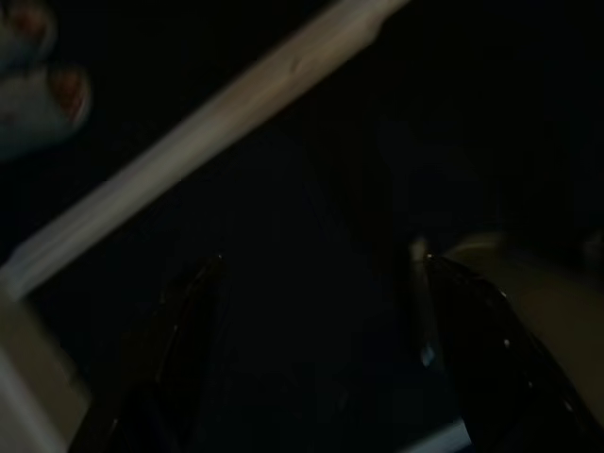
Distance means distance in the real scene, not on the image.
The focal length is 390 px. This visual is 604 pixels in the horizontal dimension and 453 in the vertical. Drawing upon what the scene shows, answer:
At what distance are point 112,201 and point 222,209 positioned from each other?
0.529 feet

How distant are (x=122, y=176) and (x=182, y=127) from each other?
11.2 cm

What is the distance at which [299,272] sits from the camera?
0.54m

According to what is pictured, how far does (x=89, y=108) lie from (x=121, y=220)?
0.535 feet

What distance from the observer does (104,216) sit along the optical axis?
1.819 ft

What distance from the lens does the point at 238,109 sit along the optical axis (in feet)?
1.72

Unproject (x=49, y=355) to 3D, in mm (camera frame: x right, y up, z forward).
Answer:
(-388, -194, 582)

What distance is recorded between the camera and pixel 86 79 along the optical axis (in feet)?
1.74

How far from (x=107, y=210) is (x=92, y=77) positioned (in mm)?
187

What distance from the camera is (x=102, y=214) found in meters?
0.55

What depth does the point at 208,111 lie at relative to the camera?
52.6 cm

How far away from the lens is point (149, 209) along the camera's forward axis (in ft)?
1.79

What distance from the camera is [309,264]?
534 mm

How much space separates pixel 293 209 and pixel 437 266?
1.404 ft

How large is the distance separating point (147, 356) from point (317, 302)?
1.574 feet

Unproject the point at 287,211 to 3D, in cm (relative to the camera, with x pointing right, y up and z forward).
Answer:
(-2.4, 2.2, 53.0)

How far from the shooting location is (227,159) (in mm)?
532

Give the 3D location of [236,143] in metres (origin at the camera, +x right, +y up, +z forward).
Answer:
(-0.094, 0.116, 0.529)
